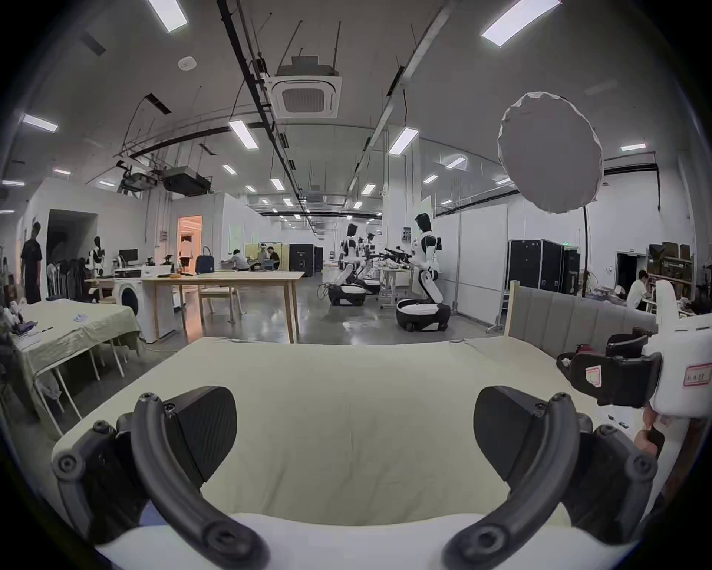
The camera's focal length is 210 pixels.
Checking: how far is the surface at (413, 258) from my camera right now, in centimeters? That's 246.5cm.
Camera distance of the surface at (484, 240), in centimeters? 275.2cm from the camera.
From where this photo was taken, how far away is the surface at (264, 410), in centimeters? The camera is 54.8cm from the surface at (264, 410).
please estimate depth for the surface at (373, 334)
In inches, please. Approximately 100.8in.
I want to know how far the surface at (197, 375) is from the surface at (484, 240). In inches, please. My estimate is 137.2in.
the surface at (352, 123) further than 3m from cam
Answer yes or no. Yes
